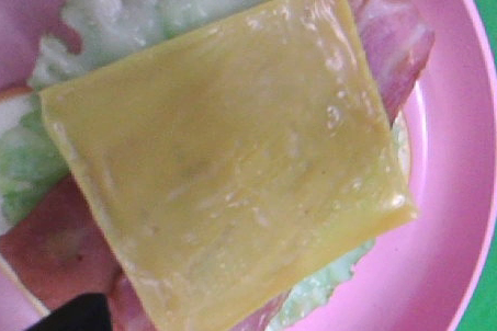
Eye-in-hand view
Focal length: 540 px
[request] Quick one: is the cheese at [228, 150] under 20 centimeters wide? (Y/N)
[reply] Y
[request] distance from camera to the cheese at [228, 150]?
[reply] Roughly 15.4 centimeters.
